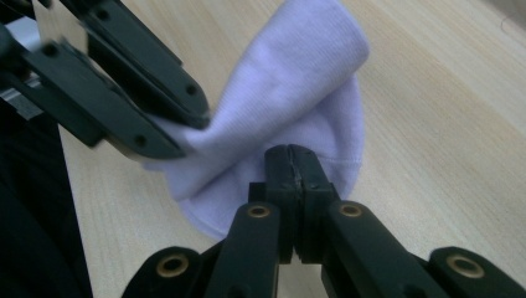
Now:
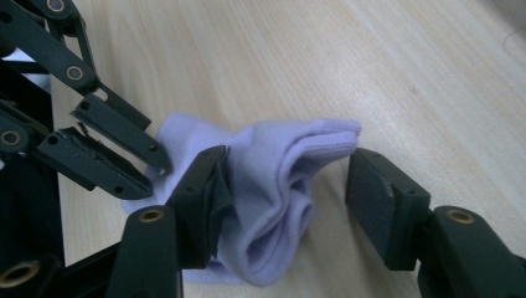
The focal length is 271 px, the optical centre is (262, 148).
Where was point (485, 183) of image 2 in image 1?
[511, 131]
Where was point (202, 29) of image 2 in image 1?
[226, 14]
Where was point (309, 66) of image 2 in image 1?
hidden
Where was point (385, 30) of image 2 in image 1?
[403, 16]
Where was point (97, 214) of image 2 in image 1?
[123, 195]
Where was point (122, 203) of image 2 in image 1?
[157, 178]
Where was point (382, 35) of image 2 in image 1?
[401, 20]
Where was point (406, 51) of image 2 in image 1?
[424, 32]
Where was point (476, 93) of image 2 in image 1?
[488, 63]
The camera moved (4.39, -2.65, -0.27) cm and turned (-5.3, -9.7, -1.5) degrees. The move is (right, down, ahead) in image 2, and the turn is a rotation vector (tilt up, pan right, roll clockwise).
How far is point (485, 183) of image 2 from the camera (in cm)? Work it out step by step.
In image 1: (511, 131)
Lens distortion: small
Corrected for the turn = (511, 131) rotated by (5.3, 9.7, 1.5) degrees = (617, 108)
Parallax in x = 617 - 485 = 132 px
Pixels from centre = 617 - 262 = 355 px
Depth = (focal length * move right - pixels from centre * move ahead) / parallax = (271 * 4.39 - 355 * (-0.27)) / 132 = (1189.69 - (-95.85)) / 132 = 1285.54 / 132 = 9.7 cm
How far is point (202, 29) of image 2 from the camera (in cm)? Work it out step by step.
In image 1: (226, 14)
Lens distortion: small
Corrected for the turn = (226, 14) rotated by (5.3, 9.7, 1.5) degrees = (275, -18)
Parallax in x = 275 - 202 = 73 px
Pixels from centre = 275 - 262 = 13 px
Depth = (focal length * move right - pixels from centre * move ahead) / parallax = (271 * 4.39 - 13 * (-0.27)) / 73 = (1189.69 - (-3.51)) / 73 = 1193.2 / 73 = 16.3 cm
